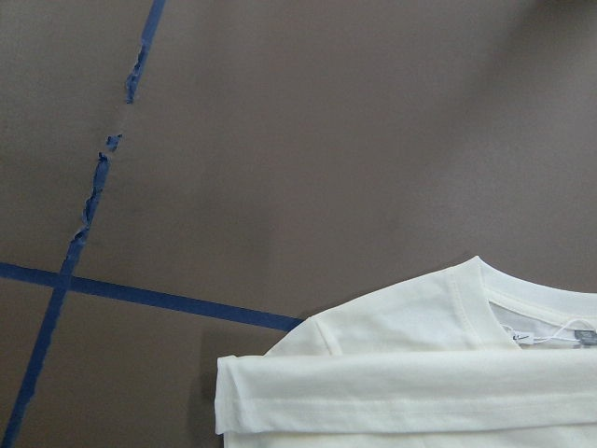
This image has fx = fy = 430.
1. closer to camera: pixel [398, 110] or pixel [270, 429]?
pixel [270, 429]
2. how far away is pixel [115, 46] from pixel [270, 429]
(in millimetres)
315
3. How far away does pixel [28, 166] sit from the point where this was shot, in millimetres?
318
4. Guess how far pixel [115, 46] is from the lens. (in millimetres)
352
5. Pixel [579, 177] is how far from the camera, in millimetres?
352
